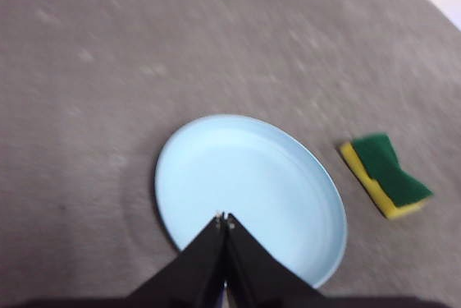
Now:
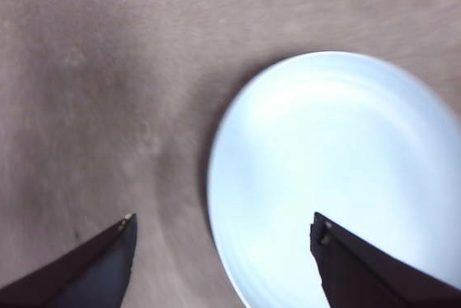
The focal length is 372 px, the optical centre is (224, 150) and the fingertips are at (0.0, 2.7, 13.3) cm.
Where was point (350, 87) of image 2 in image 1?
[252, 139]
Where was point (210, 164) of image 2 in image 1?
[157, 173]
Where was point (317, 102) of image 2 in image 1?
[230, 146]
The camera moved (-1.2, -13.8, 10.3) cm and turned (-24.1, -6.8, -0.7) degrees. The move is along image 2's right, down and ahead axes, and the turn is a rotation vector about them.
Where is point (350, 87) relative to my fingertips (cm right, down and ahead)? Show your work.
Same point in image 1: (252, 139)
Lens distortion: small
Without the rotation = (252, 139) rotated by (24.1, 6.8, 0.7) degrees = (305, -31)
Disparity in y = -31 - 87 = -118 px
Pixels from centre = -31 - 150 = -181 px
Depth = (focal length × move down - pixels from centre × move ahead) / disparity = (372 × (-13.8) - (-181) × 10.3) / (-118) = (-5133.6 - (-1864.3)) / (-118) = -3269.3 / (-118) = 27.7 cm
Right of the camera = (x - centre x) × depth / focal length = (350 - 224) × 27.7 / 372 = 9.4 cm
Down from the camera = (y - centre y) × depth / focal length = (87 - 150) × 27.7 / 372 = -4.7 cm
From the fingertips = (right, down, depth) - fingertips = (9.4, -4.7, 27.7) - (0.0, 2.7, 13.3) = (9.4, -7.4, 14.4) cm
Between the fingers? no
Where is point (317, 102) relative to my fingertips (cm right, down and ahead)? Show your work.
Same point in image 1: (230, 146)
Lens distortion: small
Without the rotation = (230, 146) rotated by (24.1, 6.8, 0.7) degrees = (279, -22)
Disparity in y = -22 - 102 = -124 px
Pixels from centre = -22 - 150 = -172 px
Depth = (focal length × move down - pixels from centre × move ahead) / disparity = (372 × (-13.8) - (-172) × 10.3) / (-124) = (-5133.6 - (-1771.6)) / (-124) = -3362 / (-124) = 27.1 cm
Right of the camera = (x - centre x) × depth / focal length = (317 - 224) × 27.1 / 372 = 6.8 cm
Down from the camera = (y - centre y) × depth / focal length = (102 - 150) × 27.1 / 372 = -3.5 cm
From the fingertips = (right, down, depth) - fingertips = (6.8, -3.5, 27.1) - (0.0, 2.7, 13.3) = (6.8, -6.2, 13.8) cm
Between the fingers? no
